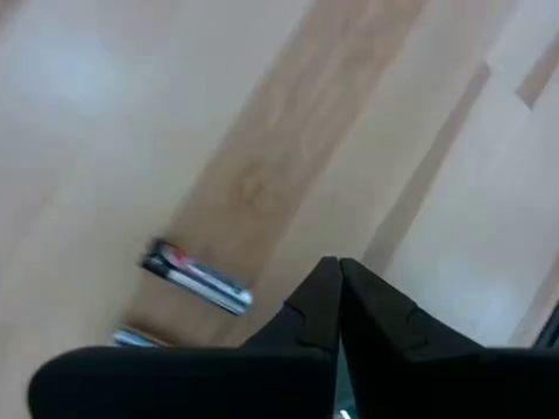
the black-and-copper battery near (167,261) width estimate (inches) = 0.5
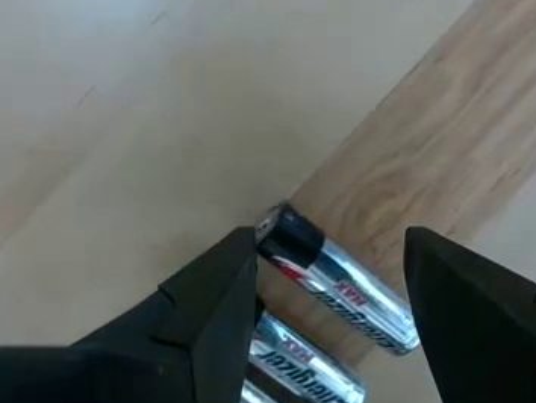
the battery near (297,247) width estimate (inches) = 0.5
